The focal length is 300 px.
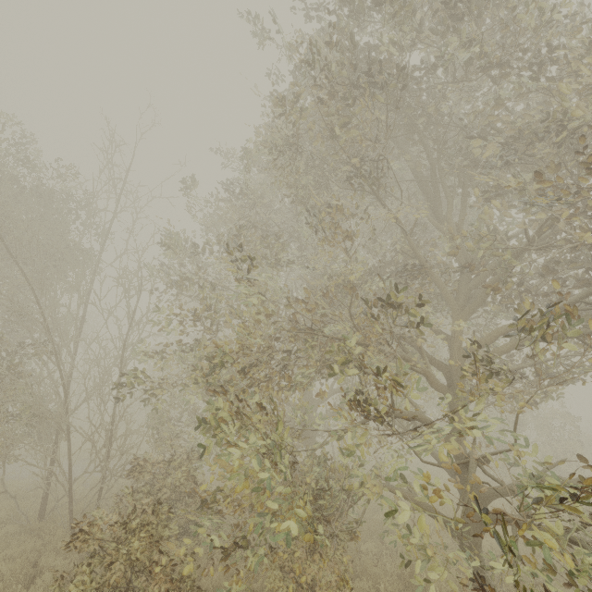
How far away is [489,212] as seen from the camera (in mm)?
5859

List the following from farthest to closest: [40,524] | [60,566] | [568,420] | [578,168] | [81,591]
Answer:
[568,420] → [40,524] → [60,566] → [578,168] → [81,591]

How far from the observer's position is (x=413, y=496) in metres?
6.07

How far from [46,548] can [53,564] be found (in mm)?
922

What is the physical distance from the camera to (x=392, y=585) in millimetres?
6902

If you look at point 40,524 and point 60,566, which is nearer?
point 60,566

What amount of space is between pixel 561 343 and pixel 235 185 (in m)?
12.7

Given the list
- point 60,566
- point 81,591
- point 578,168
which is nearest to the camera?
point 81,591

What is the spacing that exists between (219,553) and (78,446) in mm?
13905

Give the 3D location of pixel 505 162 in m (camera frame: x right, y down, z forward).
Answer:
(3.92, -2.50, 5.54)

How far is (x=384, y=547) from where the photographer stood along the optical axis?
29.1 ft

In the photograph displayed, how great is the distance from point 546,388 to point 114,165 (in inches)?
585

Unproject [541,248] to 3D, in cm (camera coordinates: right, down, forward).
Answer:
(461, -89, 556)

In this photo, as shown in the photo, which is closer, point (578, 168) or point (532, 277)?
point (578, 168)

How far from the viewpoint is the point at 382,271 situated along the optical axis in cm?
928

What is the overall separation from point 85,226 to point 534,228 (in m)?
13.9

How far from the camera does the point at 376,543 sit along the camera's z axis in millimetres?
9320

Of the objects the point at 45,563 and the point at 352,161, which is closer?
the point at 352,161

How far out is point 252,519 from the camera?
10.6 feet

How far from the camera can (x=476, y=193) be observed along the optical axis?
6.02 m

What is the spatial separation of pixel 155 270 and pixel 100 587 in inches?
296

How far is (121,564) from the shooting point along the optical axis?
4969mm

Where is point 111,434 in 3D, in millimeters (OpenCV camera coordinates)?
(-5421, 4062, 8695)
